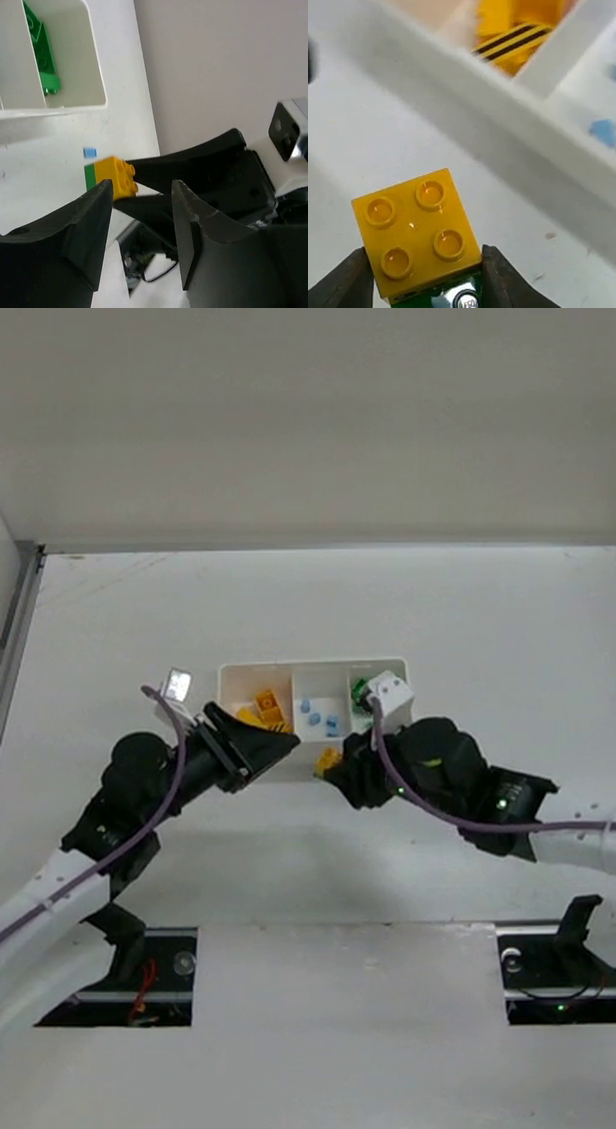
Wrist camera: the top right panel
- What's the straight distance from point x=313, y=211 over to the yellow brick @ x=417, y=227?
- About 21.4 centimeters.
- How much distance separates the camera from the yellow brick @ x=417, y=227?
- About 13.6 centimeters.
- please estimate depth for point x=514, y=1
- About 31.2 centimeters.
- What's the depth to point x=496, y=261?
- About 12.6 centimeters.
